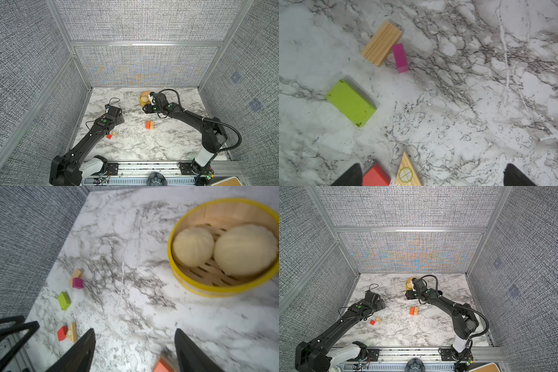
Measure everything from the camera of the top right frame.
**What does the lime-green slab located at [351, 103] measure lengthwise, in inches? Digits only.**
2.4

